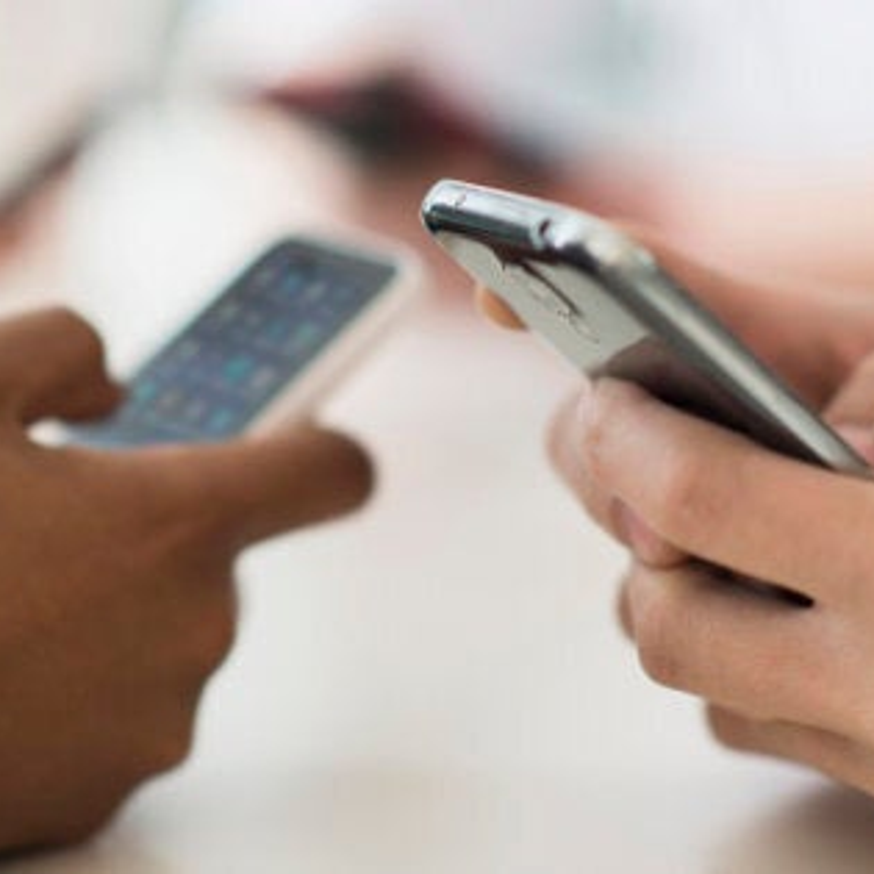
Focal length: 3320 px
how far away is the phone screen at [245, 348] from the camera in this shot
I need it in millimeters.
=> 690
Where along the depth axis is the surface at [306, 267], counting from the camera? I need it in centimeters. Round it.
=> 72
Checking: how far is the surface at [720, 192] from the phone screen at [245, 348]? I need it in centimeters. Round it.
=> 27
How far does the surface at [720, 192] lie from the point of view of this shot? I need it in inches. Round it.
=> 36
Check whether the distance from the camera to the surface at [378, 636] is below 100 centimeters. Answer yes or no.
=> yes
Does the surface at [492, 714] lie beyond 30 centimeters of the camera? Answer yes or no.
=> yes
